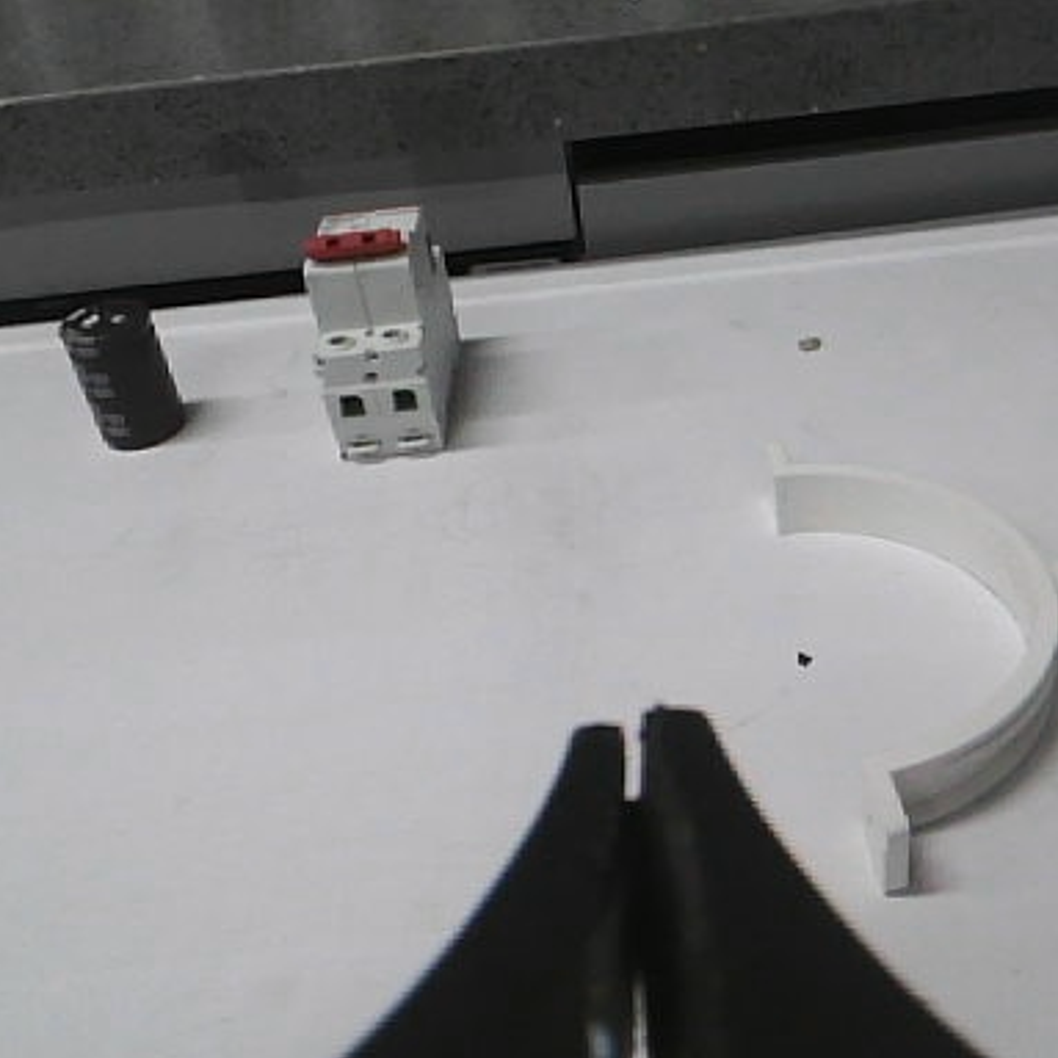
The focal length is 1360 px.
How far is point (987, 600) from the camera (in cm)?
37.0
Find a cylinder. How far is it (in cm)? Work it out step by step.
Location: (109, 332)
Edges: (96, 301), (149, 447)
Size in the image = √((149 − 96)² + (447 − 301)²) = 155 px
Physical size ≈ 5.4 cm
Depth = focal length × physical size ÷ size in the image = 1360 × 5.4 ÷ 155 = 47.4 cm
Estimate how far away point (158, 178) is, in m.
0.534
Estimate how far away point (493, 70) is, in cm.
51.3
